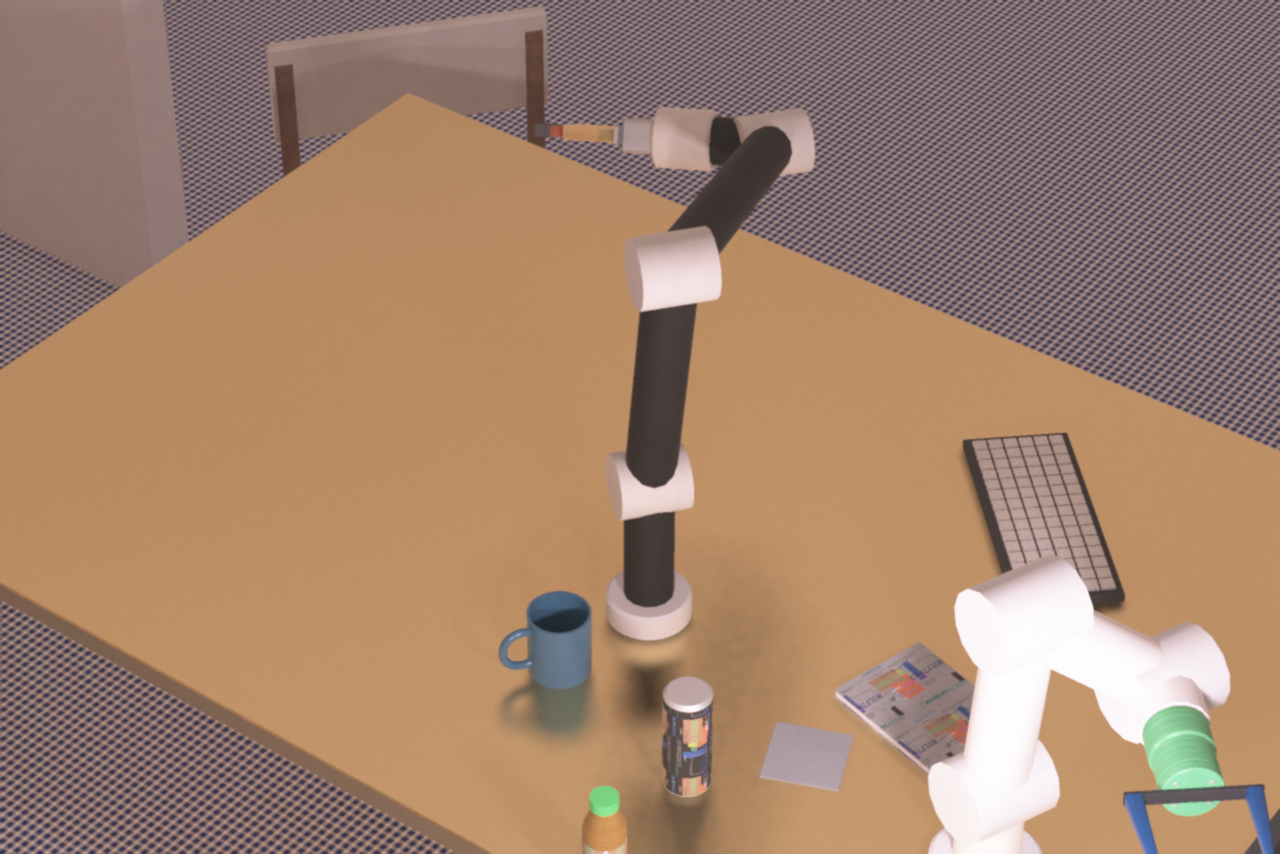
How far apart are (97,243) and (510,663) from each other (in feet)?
7.446

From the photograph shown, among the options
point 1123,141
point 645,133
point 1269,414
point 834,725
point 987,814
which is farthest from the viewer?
point 1123,141

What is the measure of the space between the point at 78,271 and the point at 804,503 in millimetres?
2232

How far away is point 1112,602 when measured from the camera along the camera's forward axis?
3488mm

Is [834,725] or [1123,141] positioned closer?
[834,725]

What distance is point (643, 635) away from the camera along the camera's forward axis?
3430 mm

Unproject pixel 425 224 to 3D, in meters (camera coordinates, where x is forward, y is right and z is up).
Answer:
(4.085, -0.289, 0.273)

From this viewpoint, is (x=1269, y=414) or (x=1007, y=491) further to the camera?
(x=1269, y=414)

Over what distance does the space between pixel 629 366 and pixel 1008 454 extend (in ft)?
1.642

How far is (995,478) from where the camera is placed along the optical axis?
11.945ft

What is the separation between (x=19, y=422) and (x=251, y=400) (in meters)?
0.286

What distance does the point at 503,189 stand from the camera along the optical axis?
4151 mm

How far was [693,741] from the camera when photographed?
3.190 m

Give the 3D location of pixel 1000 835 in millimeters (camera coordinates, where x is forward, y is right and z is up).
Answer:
(3066, 365, -413)

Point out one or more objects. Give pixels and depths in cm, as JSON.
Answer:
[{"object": "keyboard", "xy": [1041, 508], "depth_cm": 360.1}, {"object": "tile", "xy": [807, 756], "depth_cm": 329.1}]

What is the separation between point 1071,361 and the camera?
5266 mm

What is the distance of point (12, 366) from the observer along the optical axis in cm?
383.6

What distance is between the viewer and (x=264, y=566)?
139.25 inches
